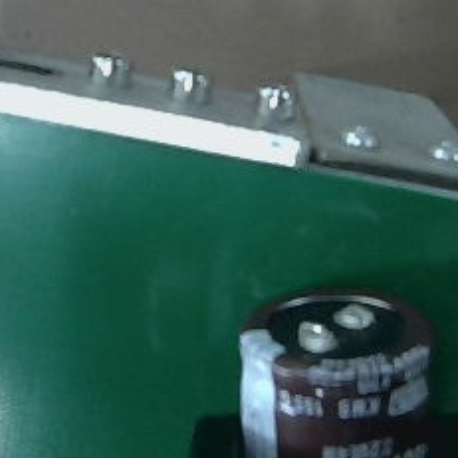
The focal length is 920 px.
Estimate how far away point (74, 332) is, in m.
0.159
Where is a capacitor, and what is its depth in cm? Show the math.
Pixel: (332, 397)
Endpoints: (244, 453), (427, 453)
Size in the image = 427 - 244 = 183 px
Physical size ~ 2.8 cm
Depth = focal length * physical size / size in the image = 920 * 2.8 / 183 = 14.1 cm
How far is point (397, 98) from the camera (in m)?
0.210
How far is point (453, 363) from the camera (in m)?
0.163
